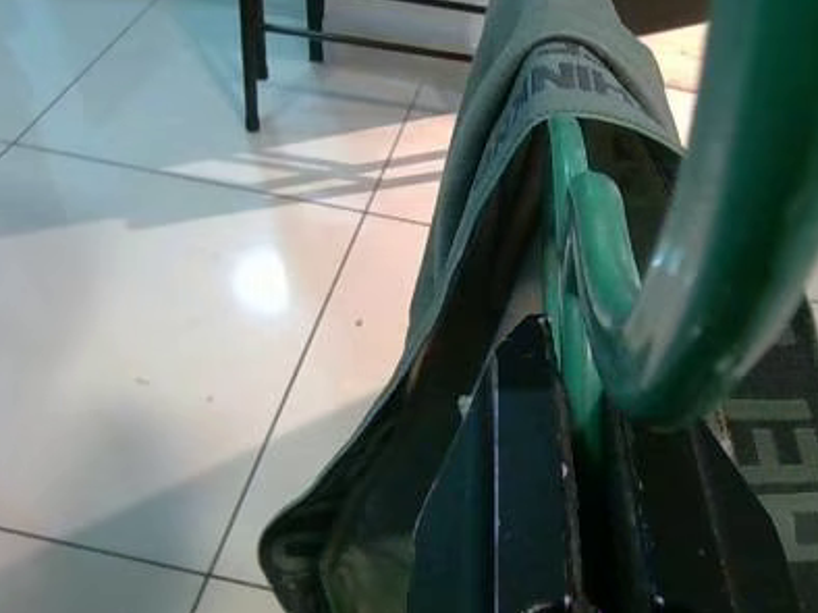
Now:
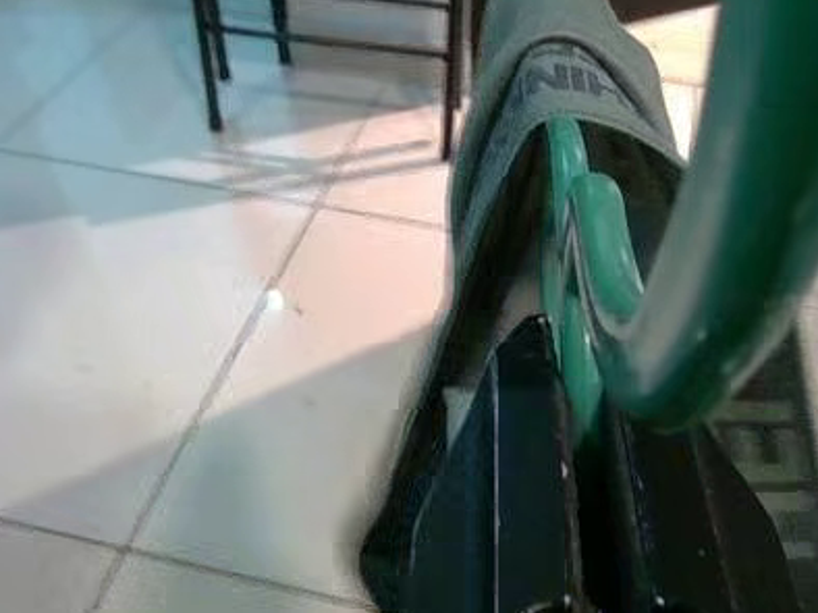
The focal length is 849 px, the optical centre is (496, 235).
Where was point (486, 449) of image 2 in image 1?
on the gripper
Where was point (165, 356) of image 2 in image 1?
[226, 370]
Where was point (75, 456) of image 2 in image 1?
[144, 476]
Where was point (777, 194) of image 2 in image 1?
on the gripper
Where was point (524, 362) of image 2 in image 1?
on the gripper
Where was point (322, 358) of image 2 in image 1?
[389, 373]
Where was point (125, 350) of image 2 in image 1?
[183, 363]
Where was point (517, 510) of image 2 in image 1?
on the gripper
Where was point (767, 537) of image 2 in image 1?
on the gripper
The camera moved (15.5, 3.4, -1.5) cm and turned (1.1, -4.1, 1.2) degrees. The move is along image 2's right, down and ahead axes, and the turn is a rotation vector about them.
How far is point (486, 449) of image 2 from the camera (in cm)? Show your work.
Same point in image 1: it moves with the camera, so can't triangulate
Estimated depth ≈ 7.6 cm
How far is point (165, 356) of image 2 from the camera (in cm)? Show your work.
Same point in image 1: (226, 370)
Lens distortion: small
With the camera's turn undone = (226, 370) rotated by (-1.1, 4.1, -1.2) degrees = (294, 389)
Disparity in x = 294 − 165 = 129 px
Pixels from centre = 294 − 496 = -202 px
Depth = (focal length × move right − pixels from centre × move ahead) ÷ disparity = (849 × 15.5 − (-202) × (-1.5)) ÷ 129 = (13159.5 − 303) ÷ 129 = 12856.5 ÷ 129 = 99.7 cm
